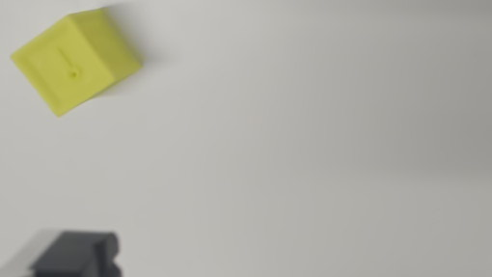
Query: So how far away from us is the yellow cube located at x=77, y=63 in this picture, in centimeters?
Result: 34.6 centimeters
